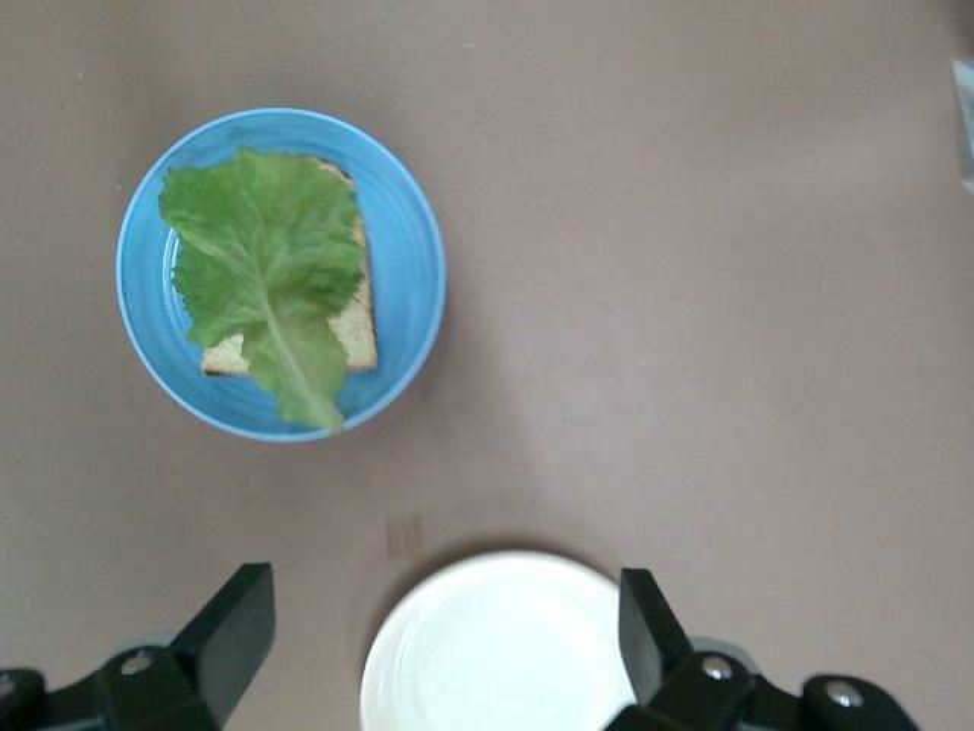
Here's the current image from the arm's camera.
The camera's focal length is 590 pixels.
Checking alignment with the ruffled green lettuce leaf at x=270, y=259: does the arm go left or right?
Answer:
left
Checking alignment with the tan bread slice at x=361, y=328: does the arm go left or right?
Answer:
left
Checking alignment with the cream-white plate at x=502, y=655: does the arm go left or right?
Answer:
right
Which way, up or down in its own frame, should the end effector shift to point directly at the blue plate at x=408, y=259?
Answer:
up
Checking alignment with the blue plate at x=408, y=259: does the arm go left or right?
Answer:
left
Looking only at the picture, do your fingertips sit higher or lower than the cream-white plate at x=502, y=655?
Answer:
higher
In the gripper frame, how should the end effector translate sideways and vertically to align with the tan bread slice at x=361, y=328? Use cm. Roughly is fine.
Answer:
left by 7cm; up by 6cm
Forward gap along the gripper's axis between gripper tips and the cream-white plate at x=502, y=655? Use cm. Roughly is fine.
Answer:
roughly 21cm
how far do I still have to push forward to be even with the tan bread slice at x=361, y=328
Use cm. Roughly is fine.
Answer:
roughly 21cm
